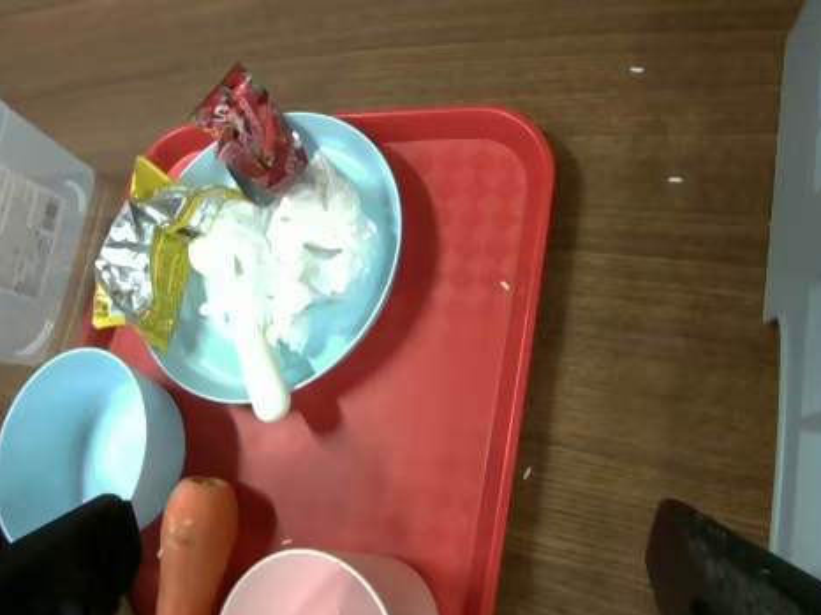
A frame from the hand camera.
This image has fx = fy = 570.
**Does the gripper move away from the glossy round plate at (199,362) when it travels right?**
Yes.

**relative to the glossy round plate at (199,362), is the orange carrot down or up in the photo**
Down.

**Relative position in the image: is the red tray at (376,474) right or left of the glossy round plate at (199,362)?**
Right.

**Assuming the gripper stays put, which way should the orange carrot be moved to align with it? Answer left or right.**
Right.

